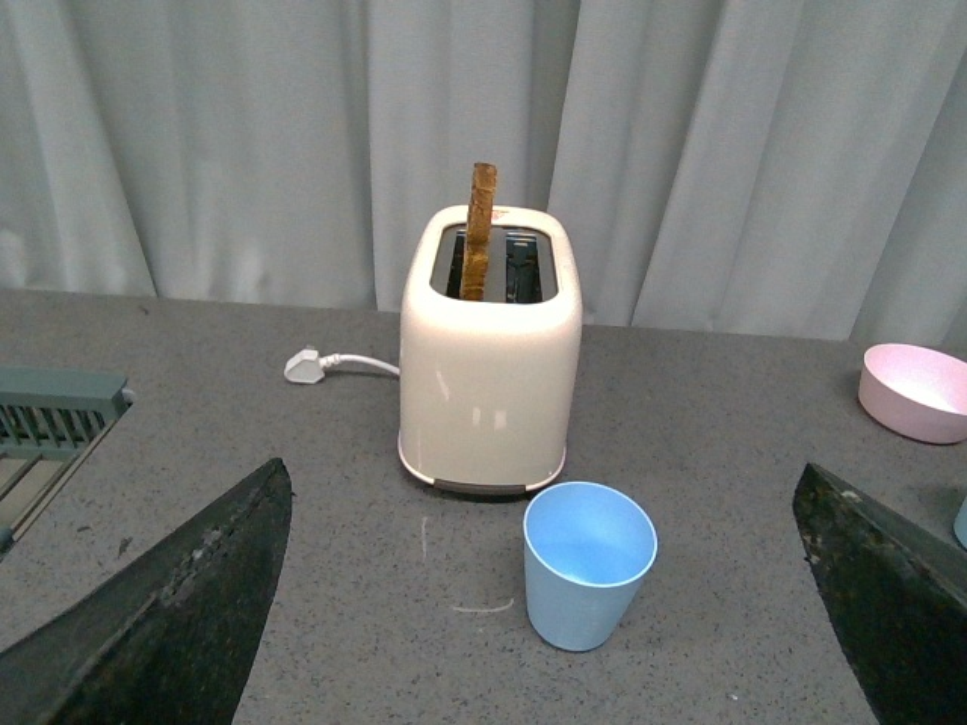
lateral offset of the cup at column 590, row 536 from the gripper fingers? No need to be exact.
The lateral offset of the cup at column 590, row 536 from the gripper fingertips is 6 cm right.
on the wrist cam picture how far up or down is the cup at column 590, row 536 from where the fingers aim
No need to be exact.
To bring the jaws onto the cup at column 590, row 536 vertically in the wrist view, the gripper should travel 22 cm down.
How far must the jaws travel forward to reach the level of the cup at column 590, row 536? No need to be exact.
Looking down the gripper's axis, the fingertips are behind the cup at column 590, row 536 by 21 cm.
